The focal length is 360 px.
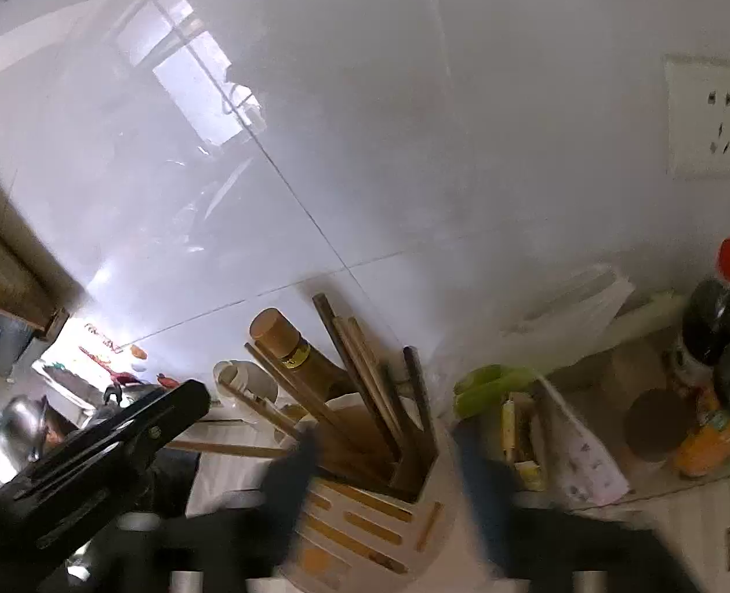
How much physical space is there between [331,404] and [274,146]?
184 millimetres

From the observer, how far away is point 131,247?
0.310 m

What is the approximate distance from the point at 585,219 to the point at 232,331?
0.370 metres

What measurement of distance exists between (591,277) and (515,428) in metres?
0.132

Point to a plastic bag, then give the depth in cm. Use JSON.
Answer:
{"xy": [580, 457], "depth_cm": 22.2}

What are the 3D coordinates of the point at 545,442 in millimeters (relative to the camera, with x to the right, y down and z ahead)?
(154, 122, 260)

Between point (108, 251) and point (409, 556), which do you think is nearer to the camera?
point (409, 556)

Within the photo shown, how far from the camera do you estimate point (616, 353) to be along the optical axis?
251mm

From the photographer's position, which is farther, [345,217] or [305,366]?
[305,366]

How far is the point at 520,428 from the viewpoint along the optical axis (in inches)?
9.17

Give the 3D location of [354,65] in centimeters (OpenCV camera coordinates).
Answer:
(-0.8, -13.3, 17.4)

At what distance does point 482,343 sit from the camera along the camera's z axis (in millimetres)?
315

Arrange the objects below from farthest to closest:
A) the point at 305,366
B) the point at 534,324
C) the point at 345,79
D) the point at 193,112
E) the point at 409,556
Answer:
1. the point at 305,366
2. the point at 534,324
3. the point at 193,112
4. the point at 345,79
5. the point at 409,556

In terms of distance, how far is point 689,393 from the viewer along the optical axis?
0.210 m

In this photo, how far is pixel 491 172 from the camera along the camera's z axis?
8.28 inches

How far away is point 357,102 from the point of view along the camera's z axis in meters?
0.192

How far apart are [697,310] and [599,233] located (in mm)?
104

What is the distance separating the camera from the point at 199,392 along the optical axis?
15.4cm
